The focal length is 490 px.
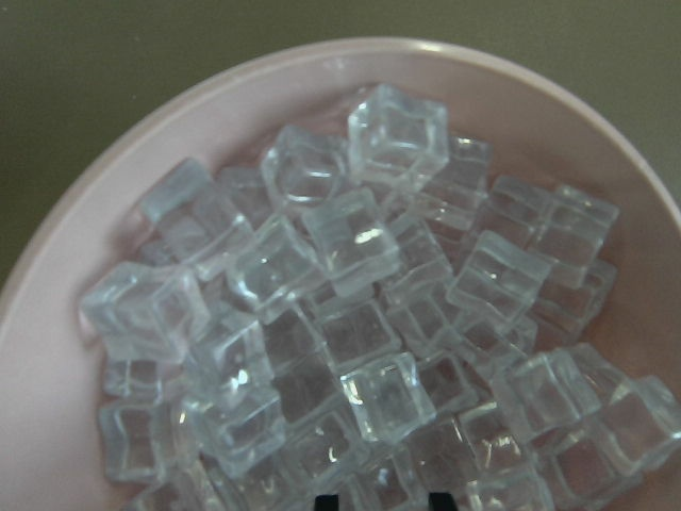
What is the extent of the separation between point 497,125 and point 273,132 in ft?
0.255

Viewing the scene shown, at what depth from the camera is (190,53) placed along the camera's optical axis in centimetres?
22.6

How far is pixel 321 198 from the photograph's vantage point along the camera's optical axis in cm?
16.5

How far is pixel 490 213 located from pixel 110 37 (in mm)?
182

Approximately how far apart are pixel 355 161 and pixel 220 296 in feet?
0.208

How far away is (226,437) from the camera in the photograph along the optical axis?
0.522 feet

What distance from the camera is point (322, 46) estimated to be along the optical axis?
0.147 metres

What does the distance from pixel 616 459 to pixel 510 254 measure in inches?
2.90

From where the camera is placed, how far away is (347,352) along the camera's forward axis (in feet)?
0.552

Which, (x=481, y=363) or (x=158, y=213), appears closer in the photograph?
(x=158, y=213)

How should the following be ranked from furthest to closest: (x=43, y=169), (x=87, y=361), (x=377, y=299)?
(x=43, y=169), (x=377, y=299), (x=87, y=361)

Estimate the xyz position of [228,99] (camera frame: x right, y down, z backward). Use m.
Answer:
(-0.033, -0.045, -0.144)

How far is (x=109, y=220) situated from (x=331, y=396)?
0.291 feet

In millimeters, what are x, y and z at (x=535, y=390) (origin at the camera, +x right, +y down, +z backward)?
(65, 46, -164)

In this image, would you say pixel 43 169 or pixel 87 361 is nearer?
pixel 87 361

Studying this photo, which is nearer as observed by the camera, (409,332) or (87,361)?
(87,361)

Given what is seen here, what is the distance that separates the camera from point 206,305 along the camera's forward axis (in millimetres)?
161

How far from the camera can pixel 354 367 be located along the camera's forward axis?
0.168 meters

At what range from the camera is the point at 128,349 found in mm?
153

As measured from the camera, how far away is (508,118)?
0.170 metres

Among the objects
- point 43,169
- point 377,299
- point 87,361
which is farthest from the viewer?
point 43,169

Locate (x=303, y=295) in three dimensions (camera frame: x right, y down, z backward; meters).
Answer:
(-0.013, 0.014, -0.165)

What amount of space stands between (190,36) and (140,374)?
0.155m
